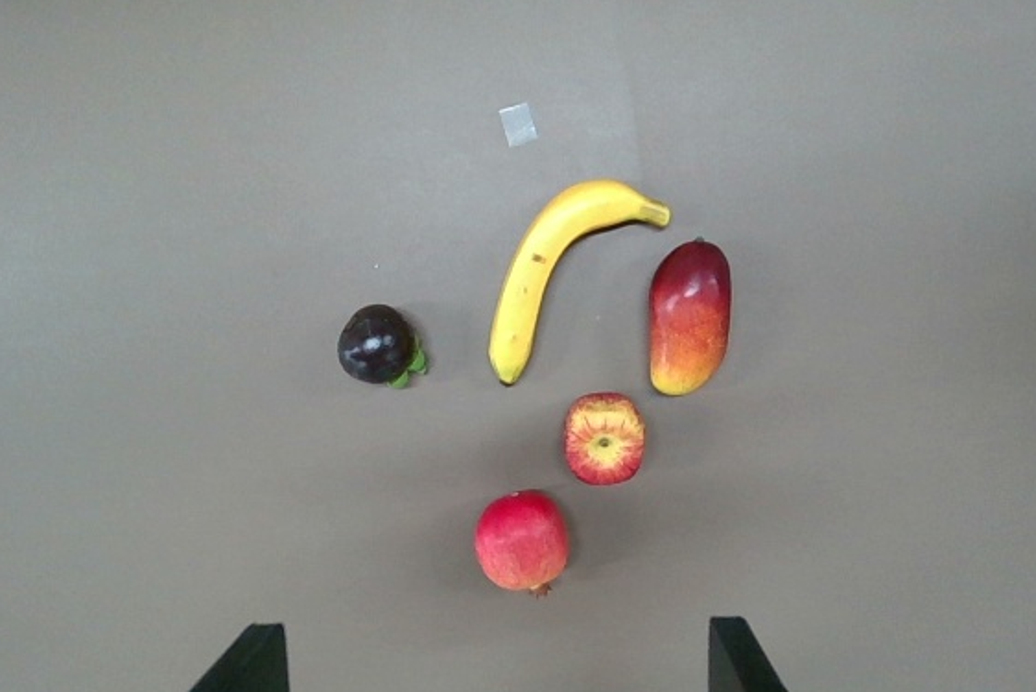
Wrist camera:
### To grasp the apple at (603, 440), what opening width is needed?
6.4 cm

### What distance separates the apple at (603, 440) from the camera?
55.4 cm

